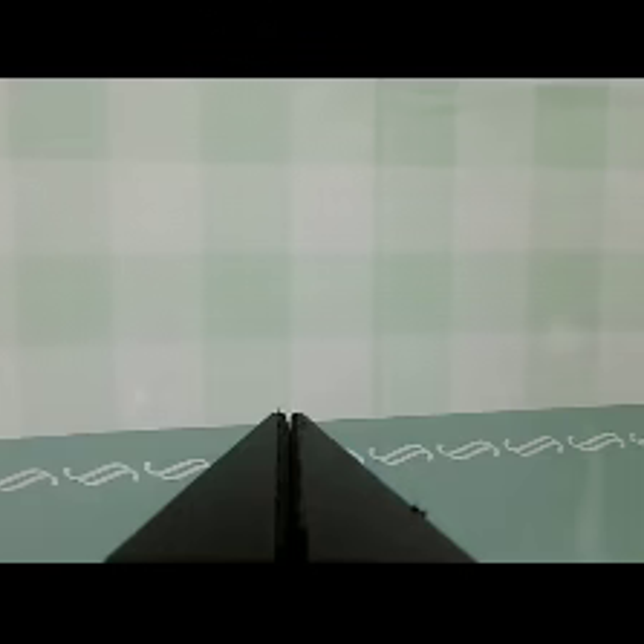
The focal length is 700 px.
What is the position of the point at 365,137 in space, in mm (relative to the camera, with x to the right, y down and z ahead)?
(19, -83, 312)

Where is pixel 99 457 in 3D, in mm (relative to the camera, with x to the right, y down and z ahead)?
(-98, 60, 301)

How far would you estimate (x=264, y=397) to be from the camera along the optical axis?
12.36 inches

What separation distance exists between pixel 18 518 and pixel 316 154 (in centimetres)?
20.6

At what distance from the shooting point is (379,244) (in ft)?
1.044

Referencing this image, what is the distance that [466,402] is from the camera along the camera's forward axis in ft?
1.099

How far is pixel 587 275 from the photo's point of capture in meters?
0.341

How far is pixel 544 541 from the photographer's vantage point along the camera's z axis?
351mm

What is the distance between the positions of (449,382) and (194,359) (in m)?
0.120

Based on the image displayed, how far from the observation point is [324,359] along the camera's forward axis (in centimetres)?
31.8

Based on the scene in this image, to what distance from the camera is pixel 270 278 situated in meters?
0.309

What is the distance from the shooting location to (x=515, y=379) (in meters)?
0.339

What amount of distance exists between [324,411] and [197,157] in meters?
0.127

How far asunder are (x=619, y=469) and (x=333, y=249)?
0.186 meters

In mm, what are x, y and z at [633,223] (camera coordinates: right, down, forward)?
(152, -48, 344)

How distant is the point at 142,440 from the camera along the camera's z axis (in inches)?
11.98

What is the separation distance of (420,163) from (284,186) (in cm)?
6.4

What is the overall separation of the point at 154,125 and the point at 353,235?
0.098 meters
